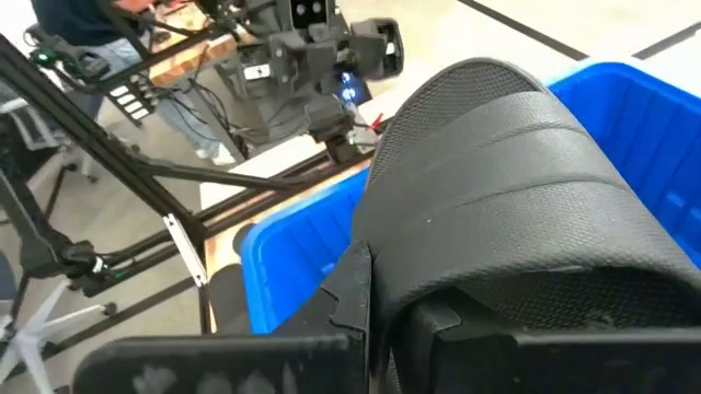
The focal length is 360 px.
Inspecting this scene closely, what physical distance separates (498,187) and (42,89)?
63.4 cm

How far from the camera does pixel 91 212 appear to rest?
2459mm

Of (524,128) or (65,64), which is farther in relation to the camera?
(65,64)

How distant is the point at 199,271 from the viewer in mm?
707

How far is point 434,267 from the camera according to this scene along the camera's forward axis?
0.252 ft

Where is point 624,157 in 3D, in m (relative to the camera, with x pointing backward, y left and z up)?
(-0.516, -0.405, 0.054)

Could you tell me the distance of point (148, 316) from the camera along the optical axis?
177.8 centimetres

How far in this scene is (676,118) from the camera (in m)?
0.423

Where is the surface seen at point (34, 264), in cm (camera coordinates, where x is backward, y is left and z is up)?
(-66.9, 59.6, -13.4)

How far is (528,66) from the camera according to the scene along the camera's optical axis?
6.681 ft

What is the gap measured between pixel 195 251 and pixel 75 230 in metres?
2.277

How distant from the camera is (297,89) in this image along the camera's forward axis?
38.5 cm

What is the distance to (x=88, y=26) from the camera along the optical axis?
4.884 ft

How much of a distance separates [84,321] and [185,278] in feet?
1.846

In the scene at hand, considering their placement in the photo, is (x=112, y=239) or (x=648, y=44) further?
(x=112, y=239)

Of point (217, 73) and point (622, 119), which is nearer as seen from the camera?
point (622, 119)

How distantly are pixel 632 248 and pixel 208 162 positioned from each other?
2536mm
